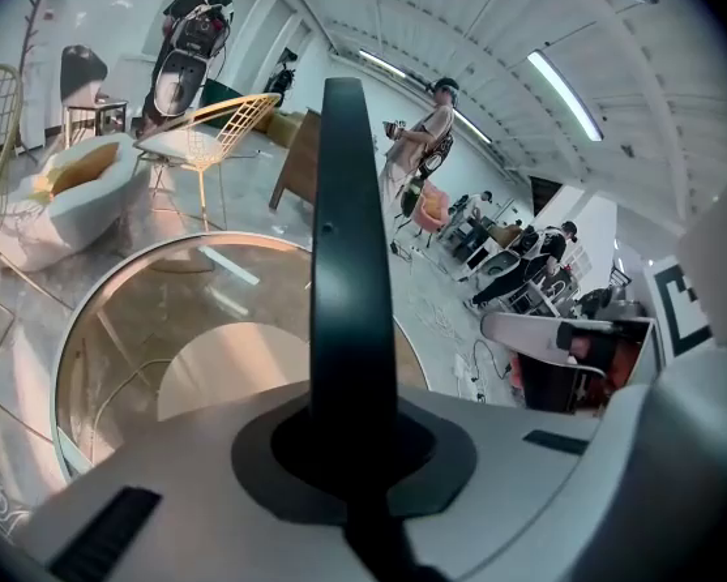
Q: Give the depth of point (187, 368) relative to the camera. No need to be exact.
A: Approximately 35 cm
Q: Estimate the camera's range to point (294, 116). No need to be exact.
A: Approximately 275 cm
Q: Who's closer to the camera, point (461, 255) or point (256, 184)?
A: Point (256, 184)
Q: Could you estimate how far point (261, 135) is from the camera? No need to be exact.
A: Approximately 264 cm
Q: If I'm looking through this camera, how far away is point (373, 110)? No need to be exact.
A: Approximately 363 cm
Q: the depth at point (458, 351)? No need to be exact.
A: Approximately 152 cm
